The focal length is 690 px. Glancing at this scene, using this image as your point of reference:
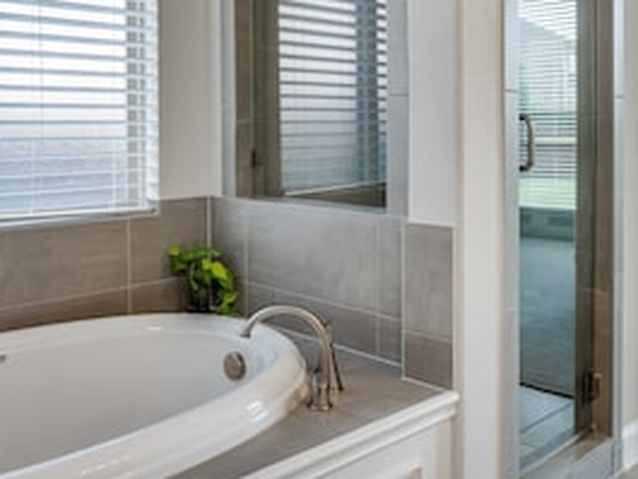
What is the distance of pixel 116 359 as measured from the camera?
6.77 ft

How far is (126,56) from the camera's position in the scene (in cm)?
224

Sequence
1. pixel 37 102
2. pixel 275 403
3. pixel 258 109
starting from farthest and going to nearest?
1. pixel 258 109
2. pixel 37 102
3. pixel 275 403

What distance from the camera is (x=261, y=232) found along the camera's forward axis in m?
2.33

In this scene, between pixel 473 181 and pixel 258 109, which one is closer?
pixel 473 181

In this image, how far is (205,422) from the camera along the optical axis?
1.44 metres

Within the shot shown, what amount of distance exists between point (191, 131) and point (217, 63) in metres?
0.26

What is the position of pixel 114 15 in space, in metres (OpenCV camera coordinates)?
(-0.69, -0.76, 2.17)

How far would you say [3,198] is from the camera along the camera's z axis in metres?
2.02

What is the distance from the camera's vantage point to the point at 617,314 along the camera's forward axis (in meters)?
2.43

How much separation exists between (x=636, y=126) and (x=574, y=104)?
0.31 meters

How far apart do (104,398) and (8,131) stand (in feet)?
2.79

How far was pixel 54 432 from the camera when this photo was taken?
76.8 inches

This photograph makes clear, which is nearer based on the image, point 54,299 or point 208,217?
point 54,299

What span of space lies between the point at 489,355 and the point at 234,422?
75cm

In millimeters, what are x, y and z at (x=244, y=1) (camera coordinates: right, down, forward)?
(-268, -849, 2331)

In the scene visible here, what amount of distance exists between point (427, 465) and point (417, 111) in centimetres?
86

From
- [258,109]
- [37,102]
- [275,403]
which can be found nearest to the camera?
[275,403]

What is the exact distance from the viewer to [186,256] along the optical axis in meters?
2.39

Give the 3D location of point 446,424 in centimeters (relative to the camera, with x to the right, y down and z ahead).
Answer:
(30, 44, 183)

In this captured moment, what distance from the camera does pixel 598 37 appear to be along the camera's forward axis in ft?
7.49

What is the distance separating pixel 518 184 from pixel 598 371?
0.83 meters

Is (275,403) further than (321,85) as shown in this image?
No
